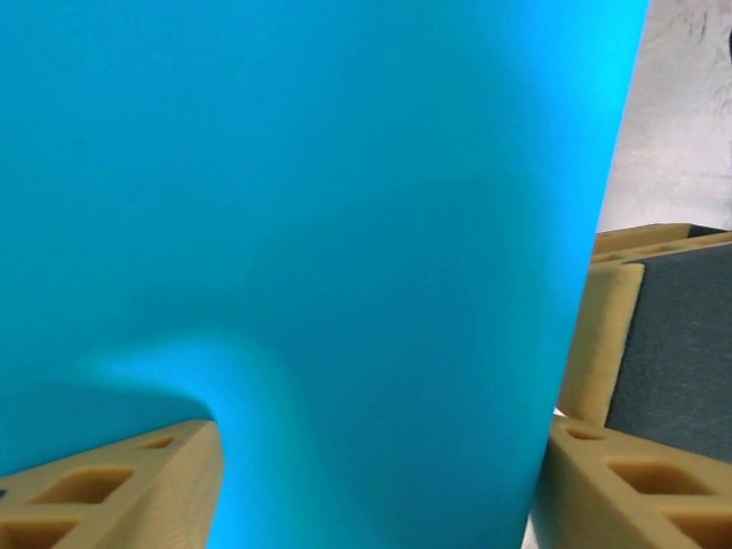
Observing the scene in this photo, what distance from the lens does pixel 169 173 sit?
7.3cm

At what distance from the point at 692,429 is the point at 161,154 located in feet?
0.358

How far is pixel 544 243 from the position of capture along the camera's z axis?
0.248ft

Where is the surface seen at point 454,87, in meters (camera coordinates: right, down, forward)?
(0.015, -0.030, 0.072)

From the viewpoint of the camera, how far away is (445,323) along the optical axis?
0.268ft

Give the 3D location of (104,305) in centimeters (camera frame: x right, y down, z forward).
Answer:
(-4.4, 0.6, 7.5)

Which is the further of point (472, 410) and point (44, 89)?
point (472, 410)

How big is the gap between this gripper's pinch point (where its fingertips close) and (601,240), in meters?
0.096

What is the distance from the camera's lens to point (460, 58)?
0.070 m

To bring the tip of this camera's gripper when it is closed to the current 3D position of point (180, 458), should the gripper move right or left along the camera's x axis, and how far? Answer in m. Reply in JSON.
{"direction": "left", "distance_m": 0.032}

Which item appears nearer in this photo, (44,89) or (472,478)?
(44,89)

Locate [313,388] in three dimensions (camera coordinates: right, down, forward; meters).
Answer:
(-0.009, 0.023, 0.087)

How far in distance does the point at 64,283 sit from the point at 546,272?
8.0 centimetres

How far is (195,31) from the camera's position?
6.8 centimetres

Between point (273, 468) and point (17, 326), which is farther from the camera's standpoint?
point (273, 468)

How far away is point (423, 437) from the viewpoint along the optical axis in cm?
8.6

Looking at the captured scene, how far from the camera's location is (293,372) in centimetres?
8.6

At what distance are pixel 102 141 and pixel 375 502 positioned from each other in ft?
0.271

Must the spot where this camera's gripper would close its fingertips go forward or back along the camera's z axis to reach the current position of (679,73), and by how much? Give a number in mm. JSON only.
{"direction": "forward", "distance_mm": 110}

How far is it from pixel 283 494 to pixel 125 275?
0.176 feet

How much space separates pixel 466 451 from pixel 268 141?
0.067 meters

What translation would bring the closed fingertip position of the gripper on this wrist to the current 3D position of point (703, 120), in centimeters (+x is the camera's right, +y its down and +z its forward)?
(19.0, -11.9, 15.2)

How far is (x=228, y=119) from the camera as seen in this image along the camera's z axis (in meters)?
0.073

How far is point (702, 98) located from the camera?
0.235 m
